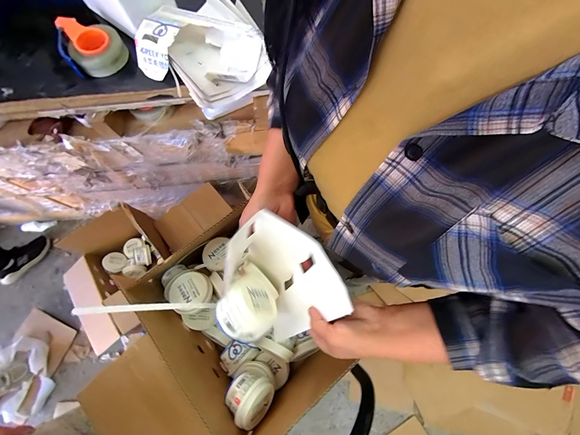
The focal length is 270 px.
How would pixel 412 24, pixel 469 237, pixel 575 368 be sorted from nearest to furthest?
pixel 412 24, pixel 469 237, pixel 575 368

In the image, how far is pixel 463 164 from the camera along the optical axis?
6.46 inches

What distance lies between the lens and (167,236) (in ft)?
3.465

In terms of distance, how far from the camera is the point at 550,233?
0.150 metres

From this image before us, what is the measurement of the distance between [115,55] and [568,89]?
2.934ft

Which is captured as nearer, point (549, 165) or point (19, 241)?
point (549, 165)

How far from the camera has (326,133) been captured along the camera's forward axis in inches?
9.47

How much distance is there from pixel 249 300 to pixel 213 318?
273mm

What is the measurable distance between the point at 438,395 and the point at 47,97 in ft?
5.582

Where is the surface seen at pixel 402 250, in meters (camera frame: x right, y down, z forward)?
(0.091, 0.027, 0.217)

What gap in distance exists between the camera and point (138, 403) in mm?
639

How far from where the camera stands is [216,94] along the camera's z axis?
2.145 ft

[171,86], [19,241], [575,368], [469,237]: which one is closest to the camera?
[469,237]

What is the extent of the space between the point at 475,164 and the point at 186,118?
2.876 feet

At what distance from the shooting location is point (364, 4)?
0.575 ft

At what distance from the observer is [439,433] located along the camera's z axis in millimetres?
1100

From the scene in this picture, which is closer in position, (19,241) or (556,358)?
(556,358)

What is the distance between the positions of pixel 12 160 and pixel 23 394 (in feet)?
3.434

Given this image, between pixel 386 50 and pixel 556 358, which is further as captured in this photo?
pixel 556 358

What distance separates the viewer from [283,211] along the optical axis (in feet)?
1.350

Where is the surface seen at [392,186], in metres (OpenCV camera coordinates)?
(0.081, -0.024, 0.209)

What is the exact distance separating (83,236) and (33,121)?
375mm

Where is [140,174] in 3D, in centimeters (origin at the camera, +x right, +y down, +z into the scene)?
(-56.0, -16.0, 100.0)
